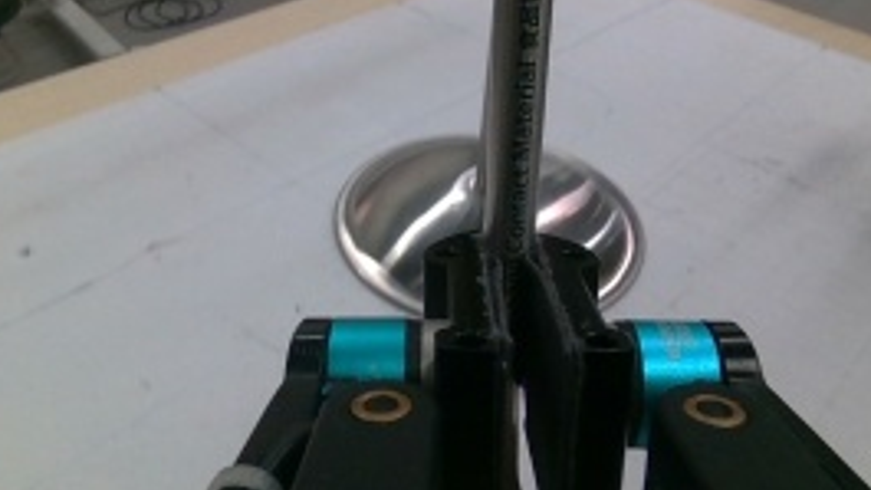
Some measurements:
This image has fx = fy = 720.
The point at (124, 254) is 0.0 in above the table.
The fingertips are 5.4 in off the table.
